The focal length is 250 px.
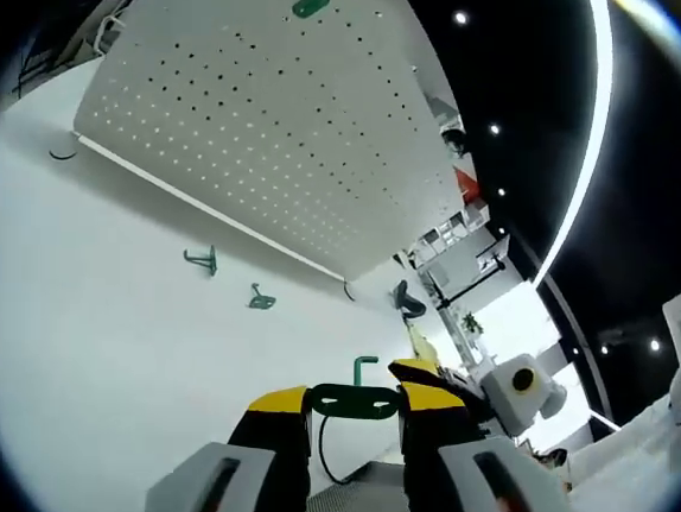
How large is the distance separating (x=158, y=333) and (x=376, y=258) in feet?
1.715

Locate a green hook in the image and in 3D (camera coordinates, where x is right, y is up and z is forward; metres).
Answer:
(356, 398), at (0.007, -0.067, 0.104)

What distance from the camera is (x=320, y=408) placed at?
0.327ft

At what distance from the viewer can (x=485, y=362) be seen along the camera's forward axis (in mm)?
4465

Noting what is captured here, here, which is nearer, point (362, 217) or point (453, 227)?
point (362, 217)

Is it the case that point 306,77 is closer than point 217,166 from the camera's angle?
Yes

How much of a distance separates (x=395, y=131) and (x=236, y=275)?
328 millimetres

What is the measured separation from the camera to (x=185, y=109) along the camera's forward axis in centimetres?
23.0

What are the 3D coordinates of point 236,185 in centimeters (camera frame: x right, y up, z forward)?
(-15.8, 10.8, 35.0)

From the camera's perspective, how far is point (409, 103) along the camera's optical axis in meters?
0.321

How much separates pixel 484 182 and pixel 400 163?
4.857 meters

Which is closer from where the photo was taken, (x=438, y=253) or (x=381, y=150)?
(x=381, y=150)

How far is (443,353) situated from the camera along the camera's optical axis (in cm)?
120.7

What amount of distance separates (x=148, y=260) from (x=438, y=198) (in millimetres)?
539

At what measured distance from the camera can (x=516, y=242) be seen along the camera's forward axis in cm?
459.8

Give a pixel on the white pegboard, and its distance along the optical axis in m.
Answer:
[273, 121], 0.292 m

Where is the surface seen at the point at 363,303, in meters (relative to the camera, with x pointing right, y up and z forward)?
(0.065, -0.133, 0.696)

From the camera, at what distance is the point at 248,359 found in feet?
0.891

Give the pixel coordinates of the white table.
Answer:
(95, 335)

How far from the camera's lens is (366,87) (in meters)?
0.286
